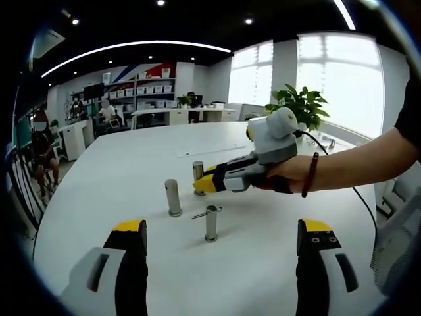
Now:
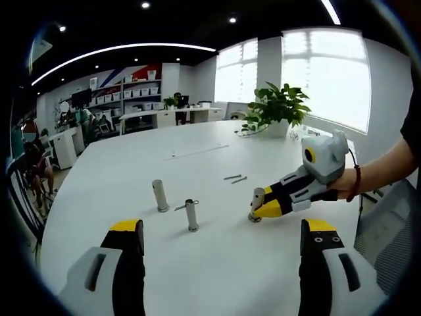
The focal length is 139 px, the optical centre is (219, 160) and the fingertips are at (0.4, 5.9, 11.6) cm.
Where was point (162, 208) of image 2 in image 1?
[174, 212]
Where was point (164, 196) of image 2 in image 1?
[178, 199]
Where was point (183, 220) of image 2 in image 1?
[200, 229]
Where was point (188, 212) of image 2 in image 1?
[207, 220]
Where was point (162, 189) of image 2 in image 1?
[177, 191]
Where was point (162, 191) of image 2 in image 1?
[176, 193]
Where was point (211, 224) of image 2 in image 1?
[232, 234]
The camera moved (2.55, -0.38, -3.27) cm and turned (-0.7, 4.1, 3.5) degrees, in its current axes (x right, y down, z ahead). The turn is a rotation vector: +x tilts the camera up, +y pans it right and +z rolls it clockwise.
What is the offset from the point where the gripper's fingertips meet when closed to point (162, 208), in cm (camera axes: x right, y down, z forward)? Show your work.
In image 1: (174, 212)
Lens distortion: small
Without the rotation = (174, 212) rotated by (0.7, -4.1, -3.5) degrees = (166, 214)
Shift in y = 214 - 208 = 6 px, too small to triangulate
Depth by eye ≈ 24.4 cm
Right of the camera ≈ -11.1 cm
Down from the camera ≈ 9.4 cm
Offset = (right, down, depth) - fingertips = (-11.1, 9.4, 24.4) - (0.4, 5.9, 11.6) = (-11.5, 3.5, 12.8) cm
Would closing now pinch that exact spot? no
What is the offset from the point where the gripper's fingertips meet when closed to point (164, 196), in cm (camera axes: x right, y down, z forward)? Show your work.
In image 1: (178, 199)
Lens distortion: small
Without the rotation = (178, 199) rotated by (0.7, -4.1, -3.5) degrees = (170, 201)
Shift in x = 170 - 164 = 6 px, too small to triangulate
Depth by eye ≈ 24.4 cm
Right of the camera ≈ -10.3 cm
Down from the camera ≈ 6.9 cm
Offset = (right, down, depth) - fingertips = (-10.3, 6.9, 24.4) - (0.4, 5.9, 11.6) = (-10.7, 1.0, 12.8) cm
Would closing now pinch that exact spot? no
